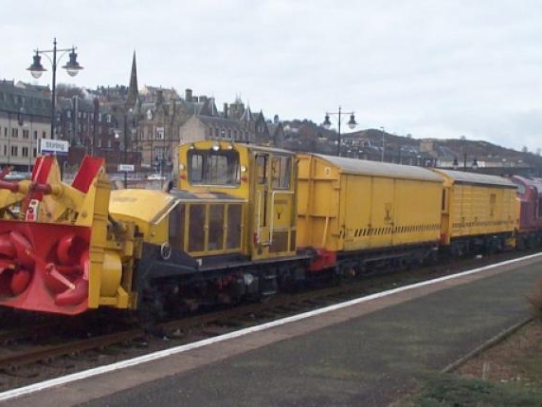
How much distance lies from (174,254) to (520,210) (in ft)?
79.5

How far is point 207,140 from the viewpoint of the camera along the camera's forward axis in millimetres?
14817

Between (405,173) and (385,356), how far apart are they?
11.3 meters

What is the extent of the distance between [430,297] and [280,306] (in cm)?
320

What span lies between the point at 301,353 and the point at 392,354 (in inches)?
49.7

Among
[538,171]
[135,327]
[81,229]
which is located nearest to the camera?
[81,229]

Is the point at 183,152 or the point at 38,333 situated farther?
the point at 183,152

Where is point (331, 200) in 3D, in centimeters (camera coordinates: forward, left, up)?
(1714, -136, 6)

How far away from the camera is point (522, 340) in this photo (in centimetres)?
1210

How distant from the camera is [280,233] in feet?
50.4

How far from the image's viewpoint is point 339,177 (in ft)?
55.9

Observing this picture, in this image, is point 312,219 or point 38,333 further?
point 312,219

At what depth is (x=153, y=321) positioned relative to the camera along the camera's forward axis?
1251 centimetres

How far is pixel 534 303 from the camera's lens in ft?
44.6

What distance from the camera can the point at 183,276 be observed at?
12824 millimetres

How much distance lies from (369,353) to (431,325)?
8.52ft

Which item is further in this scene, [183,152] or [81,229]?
[183,152]

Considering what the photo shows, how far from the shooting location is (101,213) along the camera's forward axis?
10.5 metres

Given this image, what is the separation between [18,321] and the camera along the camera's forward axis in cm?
1311

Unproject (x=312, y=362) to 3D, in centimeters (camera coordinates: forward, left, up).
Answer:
(985, -53, -206)

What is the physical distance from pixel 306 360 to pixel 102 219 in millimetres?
3380

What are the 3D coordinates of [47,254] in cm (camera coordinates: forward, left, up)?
(1068, 313, -72)

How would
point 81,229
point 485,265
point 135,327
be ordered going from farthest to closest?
point 485,265, point 135,327, point 81,229
